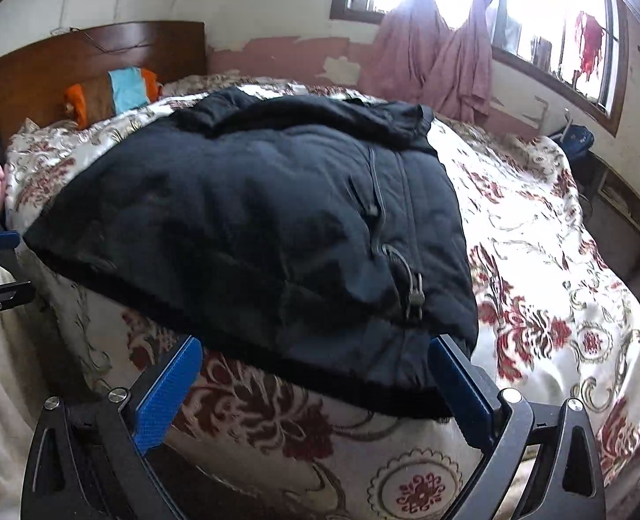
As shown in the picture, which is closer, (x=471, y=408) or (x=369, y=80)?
(x=471, y=408)

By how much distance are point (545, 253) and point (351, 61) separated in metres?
1.370

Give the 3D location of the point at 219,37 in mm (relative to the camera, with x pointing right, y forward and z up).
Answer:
(-657, 1261, 1494)

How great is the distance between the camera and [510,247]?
1.181 feet

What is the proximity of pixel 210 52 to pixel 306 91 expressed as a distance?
993 millimetres

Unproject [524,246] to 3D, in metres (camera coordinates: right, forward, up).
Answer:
(0.350, 0.367, 0.024)

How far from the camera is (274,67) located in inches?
52.63

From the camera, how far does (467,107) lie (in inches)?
41.40

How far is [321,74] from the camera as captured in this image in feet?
4.208

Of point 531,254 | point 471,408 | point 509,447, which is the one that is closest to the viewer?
point 509,447

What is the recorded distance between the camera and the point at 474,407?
0.231 feet

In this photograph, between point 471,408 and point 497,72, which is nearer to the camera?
point 471,408

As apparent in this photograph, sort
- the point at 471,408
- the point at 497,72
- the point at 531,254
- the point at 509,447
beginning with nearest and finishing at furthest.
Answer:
1. the point at 509,447
2. the point at 471,408
3. the point at 531,254
4. the point at 497,72

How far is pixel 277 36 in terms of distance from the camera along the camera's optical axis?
47.24 inches

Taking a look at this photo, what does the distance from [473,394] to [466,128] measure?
4.092 feet

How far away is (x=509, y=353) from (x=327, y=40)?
63.57 inches

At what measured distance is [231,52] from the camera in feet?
4.349

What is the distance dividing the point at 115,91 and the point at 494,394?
1453 mm

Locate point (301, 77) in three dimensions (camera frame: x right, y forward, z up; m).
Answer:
(-0.098, 1.327, 1.069)

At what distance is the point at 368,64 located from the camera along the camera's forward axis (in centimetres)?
114.7

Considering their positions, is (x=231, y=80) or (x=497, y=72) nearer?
(x=497, y=72)

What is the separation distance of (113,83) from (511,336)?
155.2 centimetres

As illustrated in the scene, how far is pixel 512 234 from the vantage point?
392 millimetres
